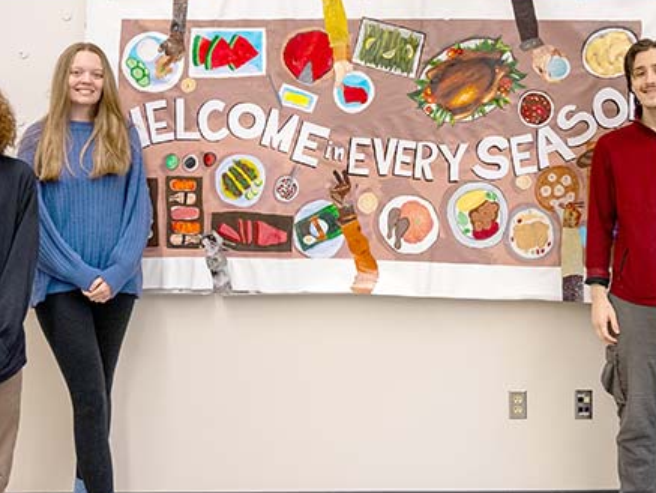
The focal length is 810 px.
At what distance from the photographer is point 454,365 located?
2.72 meters

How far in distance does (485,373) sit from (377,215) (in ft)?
2.11

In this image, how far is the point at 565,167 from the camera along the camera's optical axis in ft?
8.63

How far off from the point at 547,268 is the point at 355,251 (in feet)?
2.09

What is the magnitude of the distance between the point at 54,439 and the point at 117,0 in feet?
4.84

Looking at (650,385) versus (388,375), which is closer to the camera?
(650,385)

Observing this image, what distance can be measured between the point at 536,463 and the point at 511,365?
34 centimetres

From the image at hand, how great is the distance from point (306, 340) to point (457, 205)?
0.68 m

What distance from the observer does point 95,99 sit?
2496 millimetres

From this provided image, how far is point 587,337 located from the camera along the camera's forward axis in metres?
2.69

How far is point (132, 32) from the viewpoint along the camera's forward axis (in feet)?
8.96

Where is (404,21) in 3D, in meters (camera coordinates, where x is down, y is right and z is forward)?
(-0.74, 0.25, 2.68)

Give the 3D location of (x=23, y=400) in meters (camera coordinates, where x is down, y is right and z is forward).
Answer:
(0.51, -1.02, 2.83)

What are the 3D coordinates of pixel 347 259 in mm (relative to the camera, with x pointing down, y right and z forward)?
(42, 66, 2690)

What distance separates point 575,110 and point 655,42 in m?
0.40

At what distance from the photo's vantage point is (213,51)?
8.92 ft

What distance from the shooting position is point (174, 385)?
2783mm

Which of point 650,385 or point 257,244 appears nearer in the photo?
point 650,385

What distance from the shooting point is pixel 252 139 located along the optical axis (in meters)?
2.71

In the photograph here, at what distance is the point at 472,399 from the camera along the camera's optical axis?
272 cm
